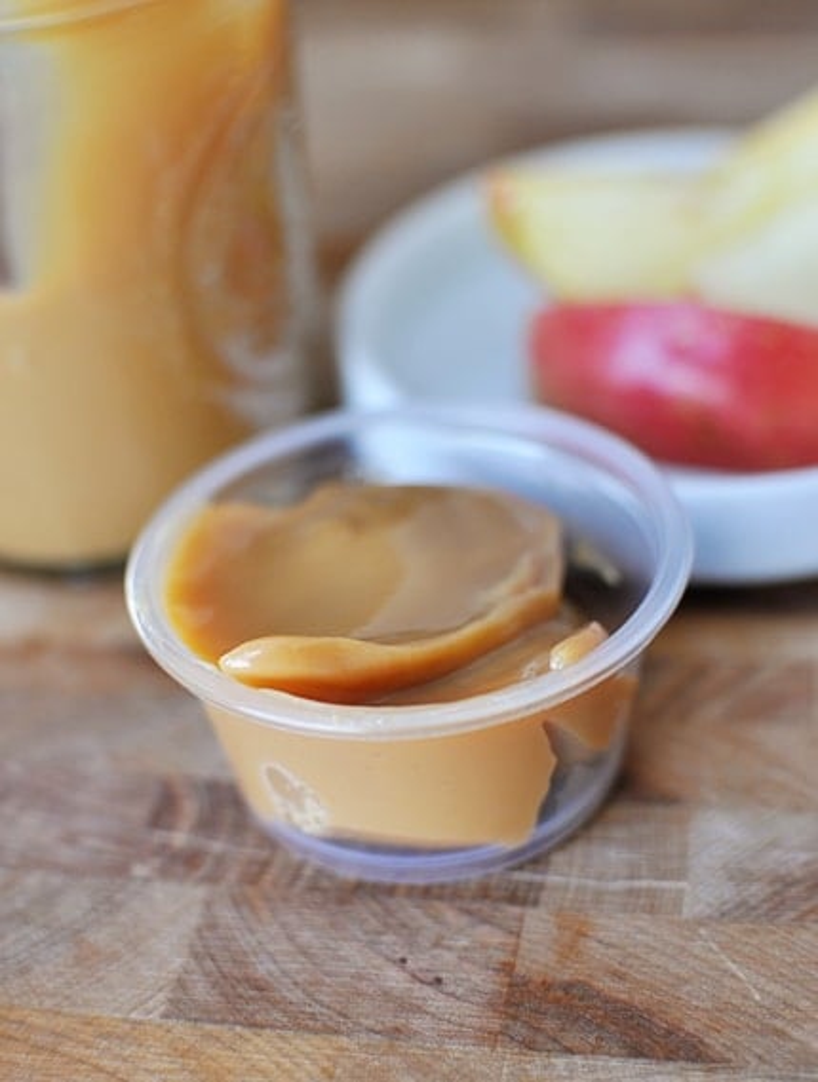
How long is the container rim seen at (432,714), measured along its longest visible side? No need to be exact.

71 mm.

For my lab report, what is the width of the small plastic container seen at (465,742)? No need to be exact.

65 mm.

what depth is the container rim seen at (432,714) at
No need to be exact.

300 mm.

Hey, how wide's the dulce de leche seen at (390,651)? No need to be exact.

57 mm.

